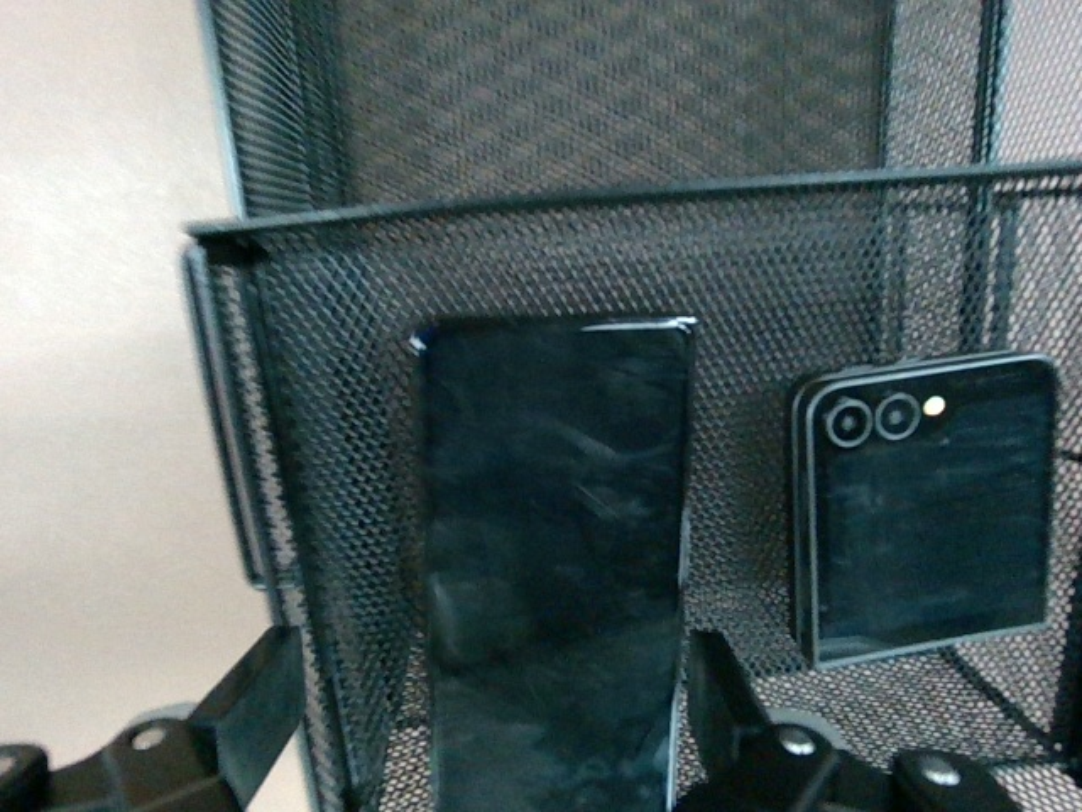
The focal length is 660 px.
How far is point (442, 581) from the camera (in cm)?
17.2
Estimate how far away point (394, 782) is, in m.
0.222
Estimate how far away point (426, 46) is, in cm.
26.7
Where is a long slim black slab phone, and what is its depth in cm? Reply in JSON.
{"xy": [550, 559], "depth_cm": 17.3}
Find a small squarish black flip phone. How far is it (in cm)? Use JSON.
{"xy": [925, 508], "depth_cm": 17.3}
